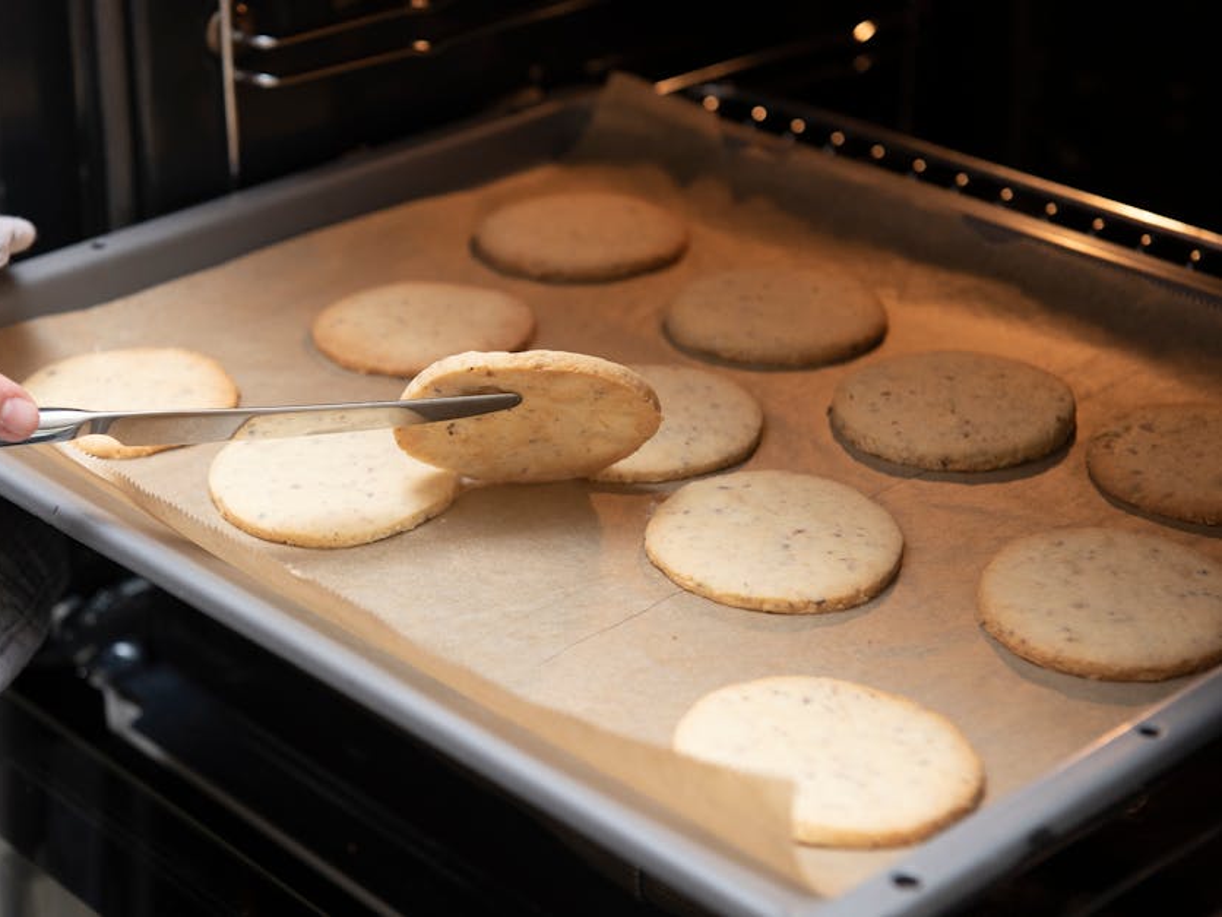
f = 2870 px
[request] How long is the baked cookie near (839, 758) in reality, in centimeters?
[reply] Approx. 6.9 cm.
[request] How long would a straight line from the metal tongs near (217, 421) to the baked cookie near (839, 758) be, in centimeters?
[reply] Approx. 18.2 cm.
